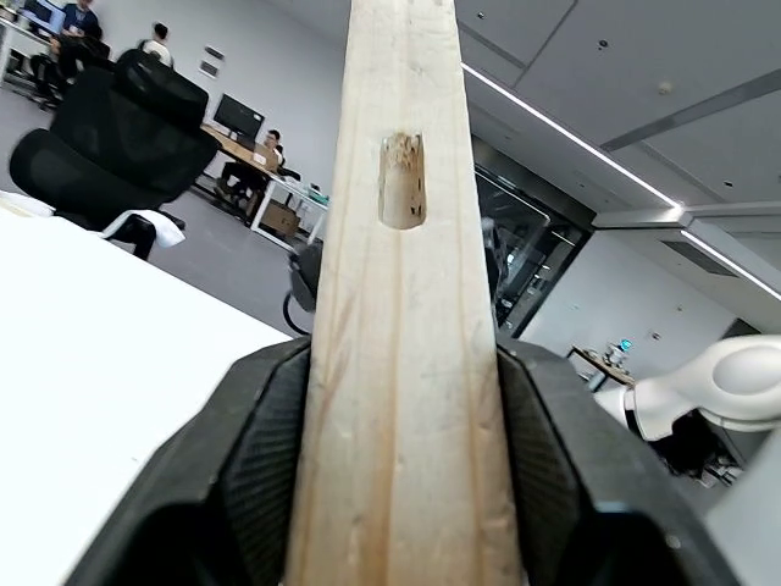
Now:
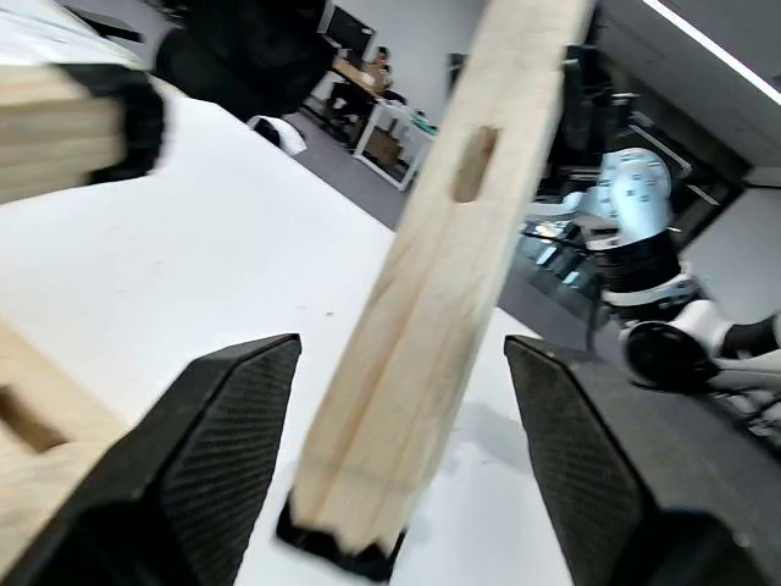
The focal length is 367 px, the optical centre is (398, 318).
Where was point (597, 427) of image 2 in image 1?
on the gripper
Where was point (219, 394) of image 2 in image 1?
on the gripper
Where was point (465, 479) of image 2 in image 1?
out of view
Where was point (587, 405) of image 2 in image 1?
on the gripper
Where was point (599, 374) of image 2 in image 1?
on the gripper
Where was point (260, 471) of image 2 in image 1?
on the gripper
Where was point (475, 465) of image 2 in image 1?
out of view
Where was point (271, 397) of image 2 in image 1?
on the gripper
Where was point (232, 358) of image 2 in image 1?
on the gripper
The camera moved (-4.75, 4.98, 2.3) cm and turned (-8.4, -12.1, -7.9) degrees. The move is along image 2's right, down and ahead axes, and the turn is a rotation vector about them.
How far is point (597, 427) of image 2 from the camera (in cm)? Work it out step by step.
Match in image 1: it moves with the camera, so can't triangulate
Estimated depth ≈ 5.8 cm
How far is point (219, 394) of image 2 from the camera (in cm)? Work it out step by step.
Match in image 1: it moves with the camera, so can't triangulate
Estimated depth ≈ 6.2 cm
